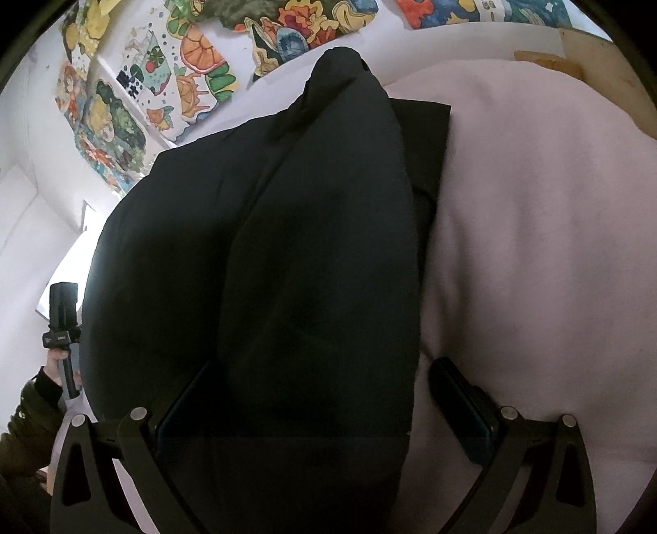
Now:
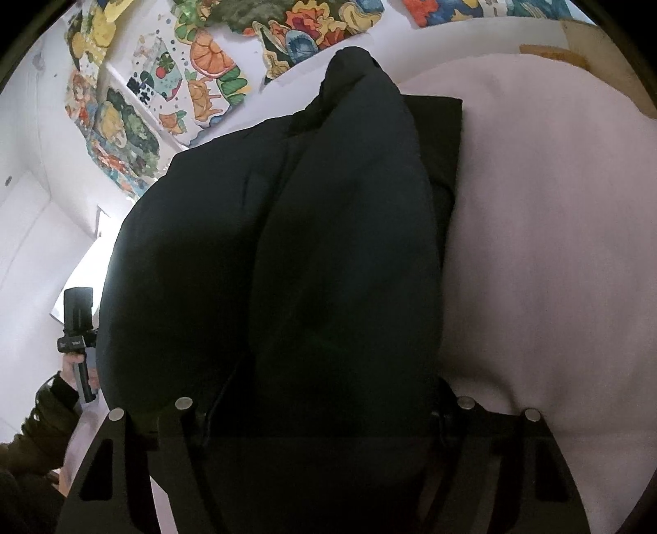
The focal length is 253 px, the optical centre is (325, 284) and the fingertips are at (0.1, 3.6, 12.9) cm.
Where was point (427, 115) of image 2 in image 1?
[413, 120]
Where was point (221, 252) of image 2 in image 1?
[198, 255]
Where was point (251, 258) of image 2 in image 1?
[228, 261]
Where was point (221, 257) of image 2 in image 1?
[199, 260]
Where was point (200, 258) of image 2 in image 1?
[179, 260]
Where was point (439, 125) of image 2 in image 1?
[425, 131]
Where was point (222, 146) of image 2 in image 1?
[206, 145]
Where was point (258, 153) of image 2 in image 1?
[238, 155]
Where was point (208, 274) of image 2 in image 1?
[186, 277]
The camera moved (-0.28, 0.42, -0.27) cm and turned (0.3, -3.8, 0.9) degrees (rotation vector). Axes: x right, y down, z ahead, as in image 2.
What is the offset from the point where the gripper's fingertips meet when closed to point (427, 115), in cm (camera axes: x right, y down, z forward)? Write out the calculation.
Same point in image 1: (413, 120)
Lens distortion: too large to triangulate
Depth by eye ≈ 11.5 cm
Right of the camera ≈ 6.0 cm
Down from the camera ≈ -10.0 cm
Offset = (right, down, depth) - fingertips = (6.0, -10.0, 11.5) - (0.1, 3.6, 12.9) = (5.9, -13.6, -1.4) cm
Between the fingers? no
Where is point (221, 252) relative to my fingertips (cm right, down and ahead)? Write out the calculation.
Same point in image 1: (198, 255)
Lens distortion: small
Without the rotation = (198, 255) rotated by (-0.3, 3.8, -0.9) degrees = (218, 259)
Disparity in y = 259 - 252 = 7 px, too small to triangulate
Depth by eye ≈ 12.6 cm
Right of the camera ≈ -5.5 cm
Down from the camera ≈ -1.7 cm
Offset = (right, down, depth) - fingertips = (-5.5, -1.7, 12.6) - (0.1, 3.6, 12.9) = (-5.6, -5.3, -0.3) cm
Between the fingers? no
